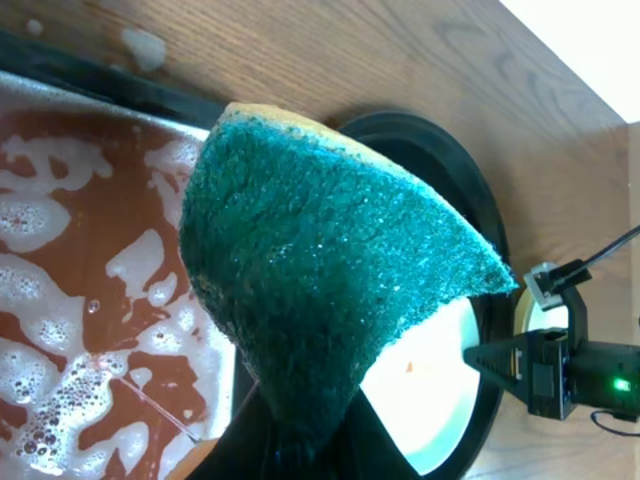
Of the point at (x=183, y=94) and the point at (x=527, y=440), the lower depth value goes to the point at (x=183, y=94).
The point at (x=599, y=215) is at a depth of 79.5 centimetres.
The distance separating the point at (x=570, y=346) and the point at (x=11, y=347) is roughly 41.1 centimetres.
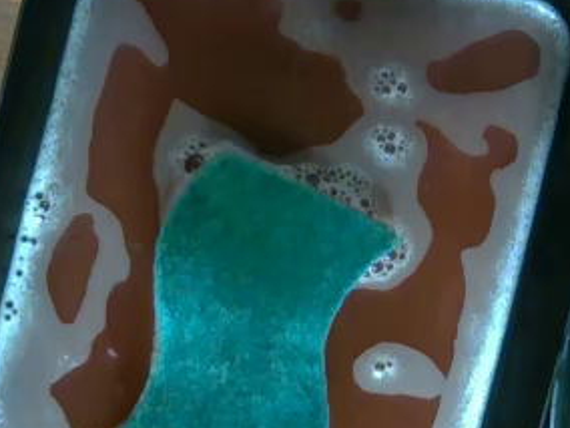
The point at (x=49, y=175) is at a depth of 22.4 centimetres.
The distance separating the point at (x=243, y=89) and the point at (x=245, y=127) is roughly 1.3 centimetres.
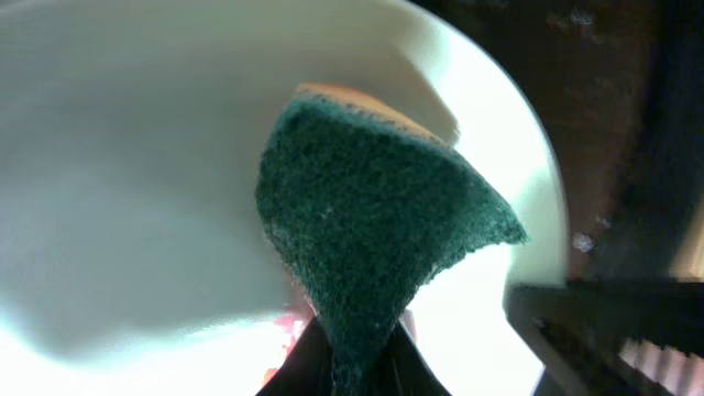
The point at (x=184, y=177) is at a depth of 9.5 centimetres.
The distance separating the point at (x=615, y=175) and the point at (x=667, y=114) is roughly 3.8 centimetres.
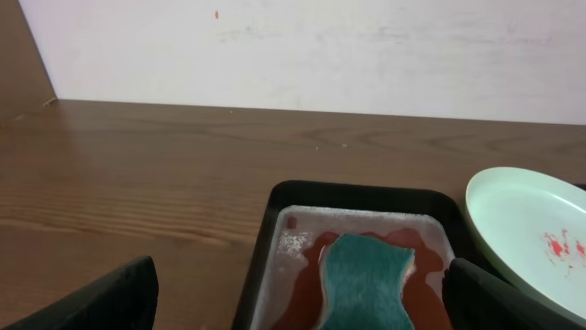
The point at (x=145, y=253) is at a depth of 32.1 centimetres.
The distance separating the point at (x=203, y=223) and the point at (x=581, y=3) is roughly 63.3 centimetres.
